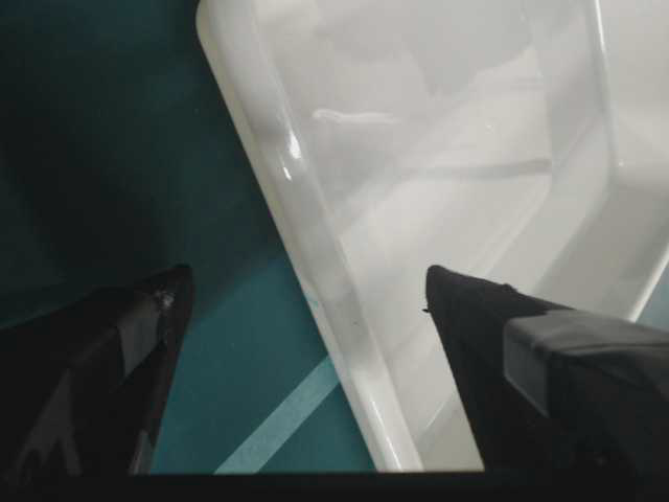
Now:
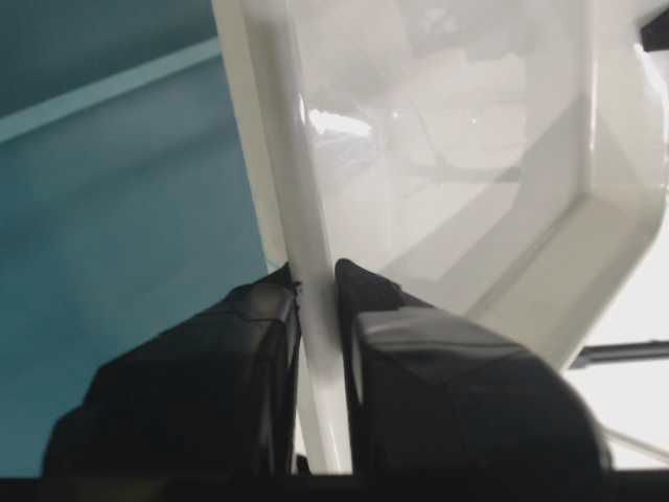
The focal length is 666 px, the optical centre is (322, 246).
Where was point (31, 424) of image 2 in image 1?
out of view
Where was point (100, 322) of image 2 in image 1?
out of view
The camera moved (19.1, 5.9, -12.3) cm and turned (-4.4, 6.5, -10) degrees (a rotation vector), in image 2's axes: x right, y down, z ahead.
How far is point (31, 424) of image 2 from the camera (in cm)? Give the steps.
In image 1: out of view, so can't triangulate
Depth by eye ≈ 41.6 cm
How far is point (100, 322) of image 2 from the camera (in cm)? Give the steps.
In image 1: out of view, so can't triangulate
Depth by eye ≈ 43.9 cm
